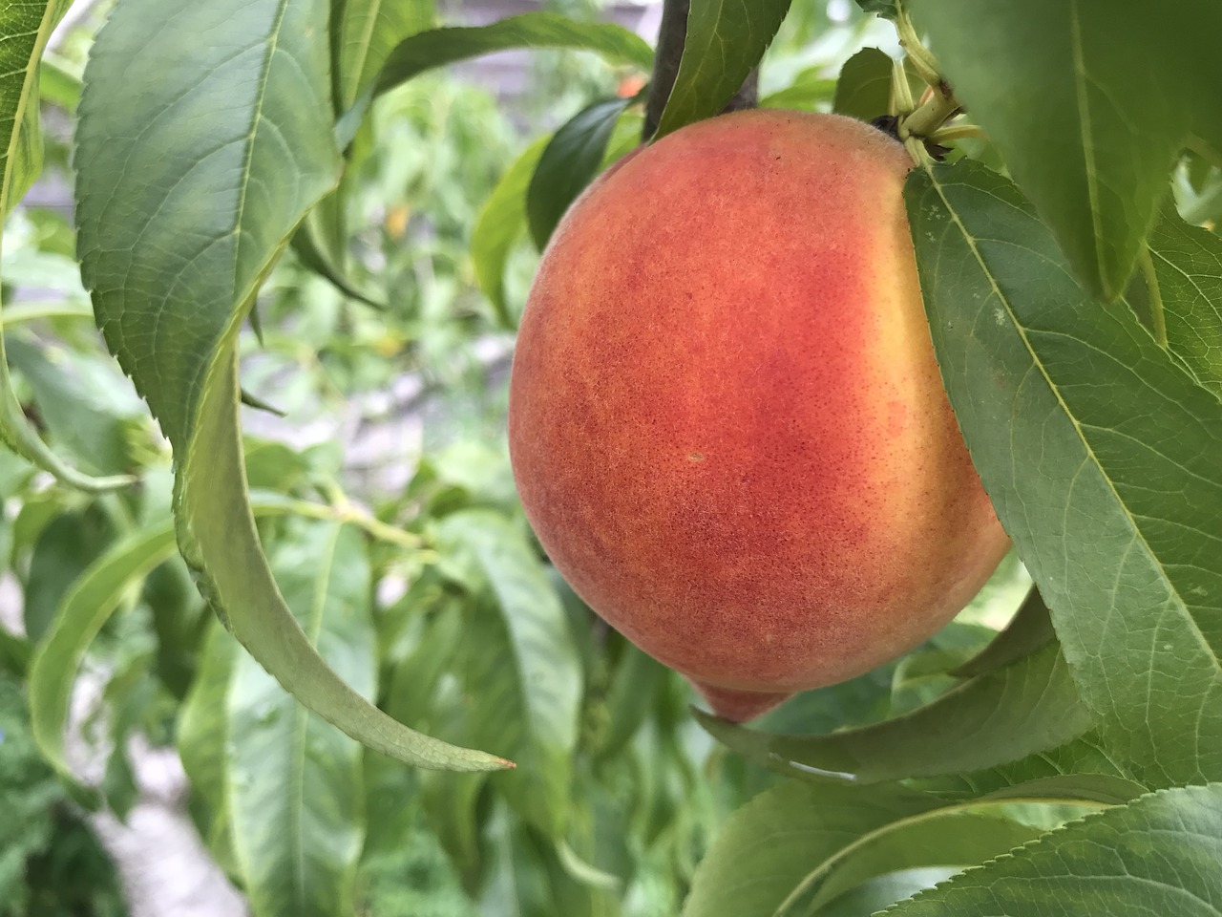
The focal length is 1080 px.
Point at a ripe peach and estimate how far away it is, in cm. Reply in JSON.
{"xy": [749, 409], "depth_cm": 12.8}
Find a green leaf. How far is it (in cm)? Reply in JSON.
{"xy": [935, 729], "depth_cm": 15.8}
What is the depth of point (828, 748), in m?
0.164
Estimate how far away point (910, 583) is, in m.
0.137
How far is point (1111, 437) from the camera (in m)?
0.119
